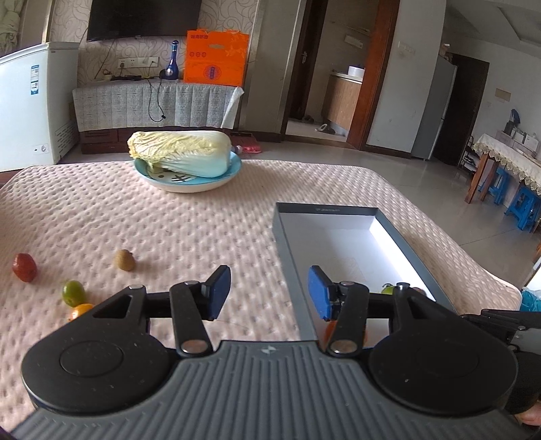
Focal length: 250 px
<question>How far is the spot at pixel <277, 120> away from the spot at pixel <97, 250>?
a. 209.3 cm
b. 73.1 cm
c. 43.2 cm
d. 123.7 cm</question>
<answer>a</answer>
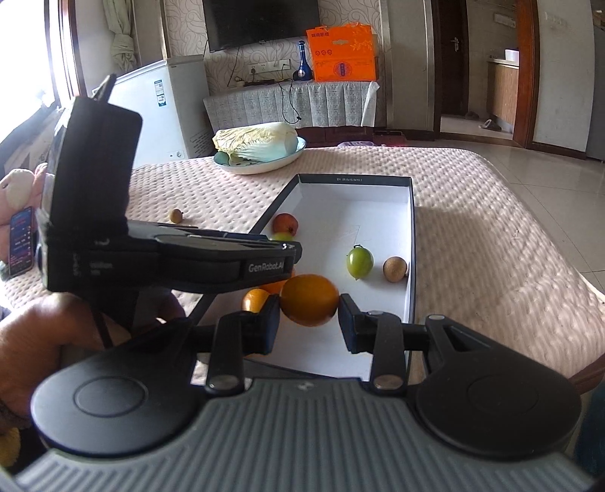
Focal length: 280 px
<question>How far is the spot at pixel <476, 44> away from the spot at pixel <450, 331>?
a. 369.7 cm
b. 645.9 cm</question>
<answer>a</answer>
